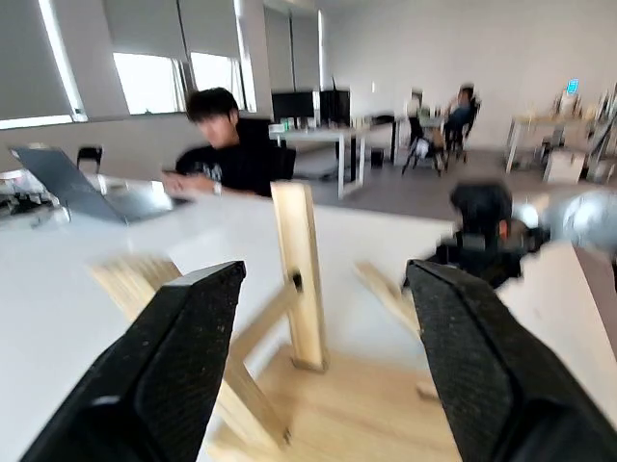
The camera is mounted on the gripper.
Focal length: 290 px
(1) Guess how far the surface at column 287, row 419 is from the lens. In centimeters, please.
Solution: 25.1 centimeters
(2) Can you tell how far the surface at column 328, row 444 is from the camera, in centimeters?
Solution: 23.5 centimeters
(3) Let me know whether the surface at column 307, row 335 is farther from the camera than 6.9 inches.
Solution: yes
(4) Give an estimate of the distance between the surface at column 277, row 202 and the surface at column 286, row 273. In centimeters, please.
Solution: 6.9 centimeters
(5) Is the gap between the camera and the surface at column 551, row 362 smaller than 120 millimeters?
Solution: yes
